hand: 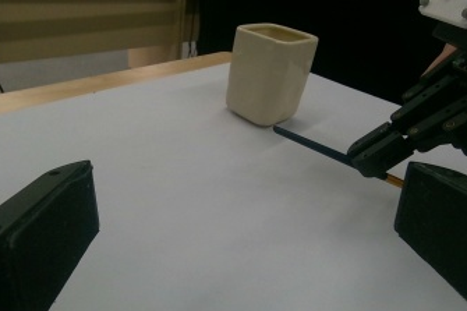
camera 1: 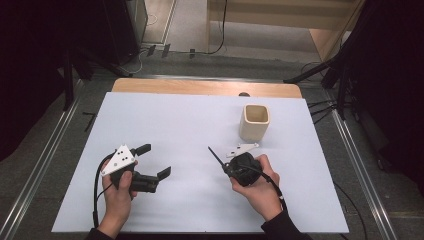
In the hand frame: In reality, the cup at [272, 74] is 3.8 inches wide.
